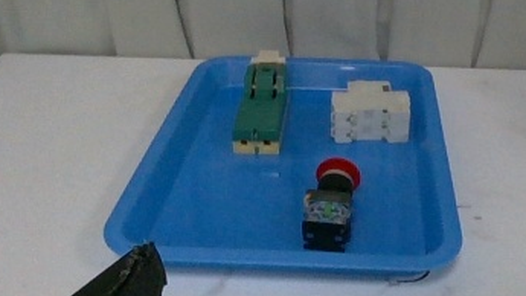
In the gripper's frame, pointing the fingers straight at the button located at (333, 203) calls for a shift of 1.7 centimetres left and 21.7 centimetres down.
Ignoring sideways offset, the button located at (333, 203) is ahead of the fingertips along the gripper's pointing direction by 29.6 centimetres.
